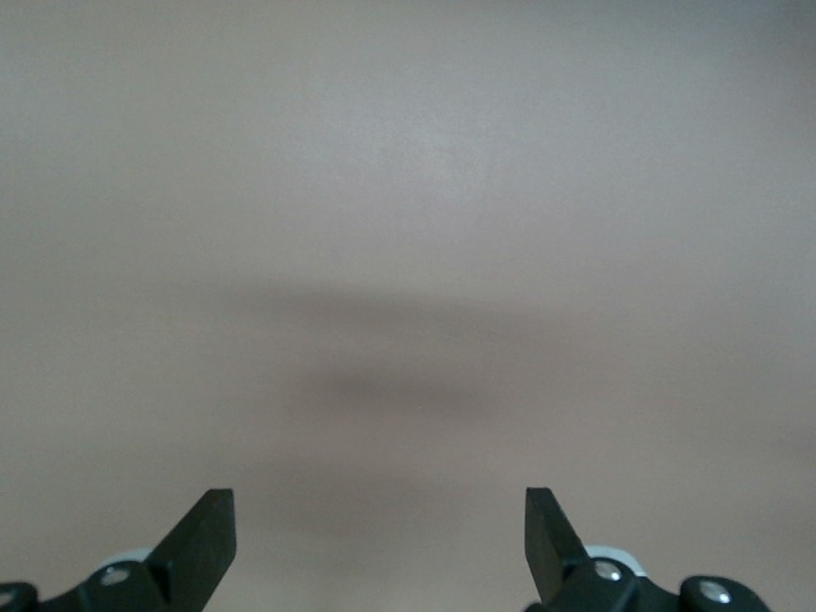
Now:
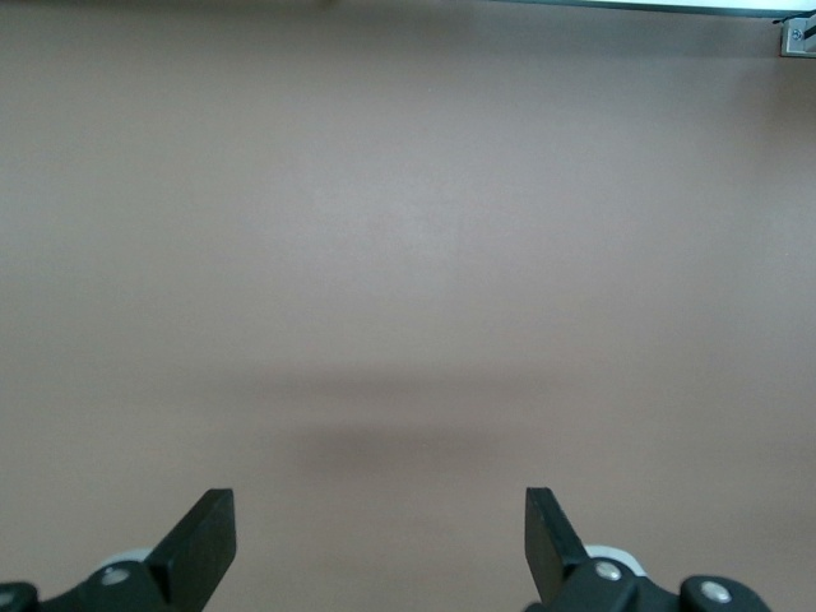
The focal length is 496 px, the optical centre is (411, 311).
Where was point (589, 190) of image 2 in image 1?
[648, 138]
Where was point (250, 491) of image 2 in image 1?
[226, 433]
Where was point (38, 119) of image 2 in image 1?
out of view
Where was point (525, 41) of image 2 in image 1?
out of view
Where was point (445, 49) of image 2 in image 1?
out of view
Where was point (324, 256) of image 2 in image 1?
[327, 183]
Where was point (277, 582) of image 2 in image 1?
[248, 526]
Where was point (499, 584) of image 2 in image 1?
[480, 556]
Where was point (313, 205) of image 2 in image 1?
[319, 121]
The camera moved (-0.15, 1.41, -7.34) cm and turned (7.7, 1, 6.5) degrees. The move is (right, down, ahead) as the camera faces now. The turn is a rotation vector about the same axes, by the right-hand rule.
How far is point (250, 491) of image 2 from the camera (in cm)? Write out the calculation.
In image 1: (226, 433)
Lens distortion: small
Corrected for the turn = (226, 433) rotated by (-7.7, -1, -6.5) degrees = (227, 530)
Shift in y = 530 − 491 = 39 px
Pixels from centre = 530 − 311 = 219 px
Depth = (focal length × move down − pixels from centre × move ahead) / shift = (496 × 1.41 − 219 × (-7.34)) / 39 = (699.36 − (-1607.46)) / 39 = 2306.82 / 39 = 59.1 cm
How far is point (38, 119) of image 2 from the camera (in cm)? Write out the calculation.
In image 1: out of view, so can't triangulate
Depth ≈ 57.0 cm
